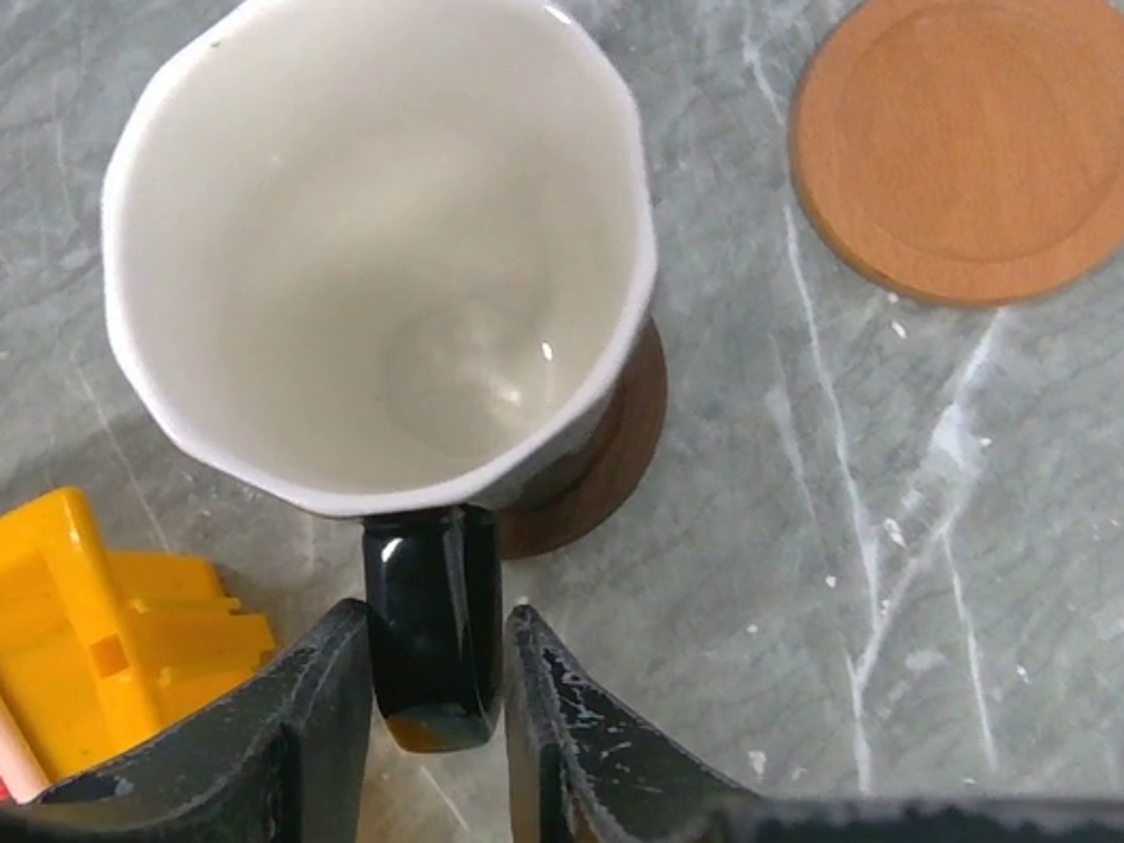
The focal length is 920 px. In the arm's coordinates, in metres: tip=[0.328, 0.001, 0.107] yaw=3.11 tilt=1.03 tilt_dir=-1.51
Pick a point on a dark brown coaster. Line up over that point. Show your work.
Dark brown coaster: at (554, 522)
Spot straight below the gripper: (436, 616)
Error right in the image ~ 0.013 m
Error up in the image ~ 0.026 m
Image right, in the arm's axes = (cos(yaw), sin(yaw)) = (cos(3.11), sin(3.11)) = (-1.000, 0.032)
Image up, in the arm's axes = (-sin(yaw), cos(yaw)) = (-0.032, -1.000)
Move = error right * image right + error up * image up = 0.013 * (-1.000, 0.032) + 0.026 * (-0.032, -1.000) = (-0.014, -0.026) m
Goal = tip + move = (0.328, 0.001) + (-0.014, -0.026) = (0.314, -0.025) m
Length of the move = sqrt((-0.014)**2 + (-0.026)**2) = 0.030 m
Already lined up (within 0.02 m)? 0.030 >= 0.02, so no
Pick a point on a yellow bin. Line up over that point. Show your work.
Yellow bin: at (109, 635)
Spot straight below the gripper: (436, 616)
Error right in the image ~ -0.066 m
Error up in the image ~ -0.004 m
Image right, in the arm's axes = (cos(yaw), sin(yaw)) = (cos(3.11), sin(3.11)) = (-1.000, 0.032)
Image up, in the arm's axes = (-sin(yaw), cos(yaw)) = (-0.032, -1.000)
Move = error right * image right + error up * image up = -0.066 * (-1.000, 0.032) + (-0.004) * (-0.032, -1.000) = (0.066, 0.002) m
Goal = tip + move = (0.328, 0.001) + (0.066, 0.002) = (0.394, 0.003) m
Length of the move = sqrt(0.066**2 + 0.002**2) = 0.066 m
Already lined up (within 0.02 m)? 0.066 >= 0.02, so no
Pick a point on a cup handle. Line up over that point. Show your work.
Cup handle: at (428, 550)
Spot straight below the gripper: (436, 616)
Error right in the image ~ 0.001 m
Error up in the image ~ 0.010 m
Image right, in the arm's axes = (cos(yaw), sin(yaw)) = (cos(3.11), sin(3.11)) = (-1.000, 0.032)
Image up, in the arm's axes = (-sin(yaw), cos(yaw)) = (-0.032, -1.000)
Move = error right * image right + error up * image up = 0.001 * (-1.000, 0.032) + 0.010 * (-0.032, -1.000) = (-0.001, -0.010) m
Goal = tip + move = (0.328, 0.001) + (-0.001, -0.010) = (0.327, -0.009) m
Length of the move = sqrt((-0.001)**2 + (-0.010)**2) = 0.010 m
Already lined up (within 0.02 m)? 0.010 < 0.02, so yes
